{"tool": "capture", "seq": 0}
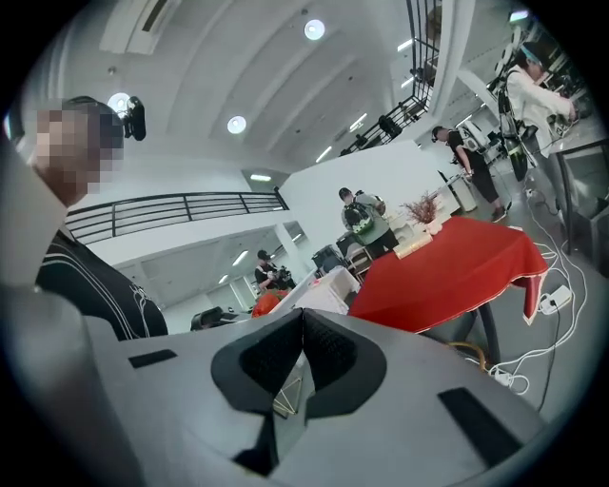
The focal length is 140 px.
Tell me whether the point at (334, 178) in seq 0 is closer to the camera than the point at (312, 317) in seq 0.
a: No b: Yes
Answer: a: No
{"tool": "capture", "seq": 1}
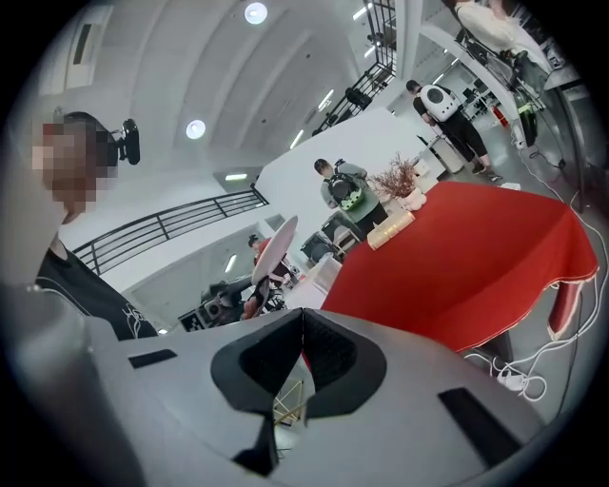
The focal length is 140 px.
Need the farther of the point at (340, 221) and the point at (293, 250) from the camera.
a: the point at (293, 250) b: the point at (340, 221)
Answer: a: the point at (293, 250)
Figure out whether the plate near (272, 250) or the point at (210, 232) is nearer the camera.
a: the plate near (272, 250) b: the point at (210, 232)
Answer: a: the plate near (272, 250)
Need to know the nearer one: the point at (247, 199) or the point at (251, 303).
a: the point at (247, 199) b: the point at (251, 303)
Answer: b: the point at (251, 303)
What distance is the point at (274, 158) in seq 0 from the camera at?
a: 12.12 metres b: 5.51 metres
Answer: b: 5.51 metres
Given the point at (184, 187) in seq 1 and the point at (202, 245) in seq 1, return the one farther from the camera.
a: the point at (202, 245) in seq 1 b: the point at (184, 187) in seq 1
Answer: b: the point at (184, 187) in seq 1
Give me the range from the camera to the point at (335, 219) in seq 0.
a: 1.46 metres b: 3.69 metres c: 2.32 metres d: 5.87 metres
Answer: b: 3.69 metres
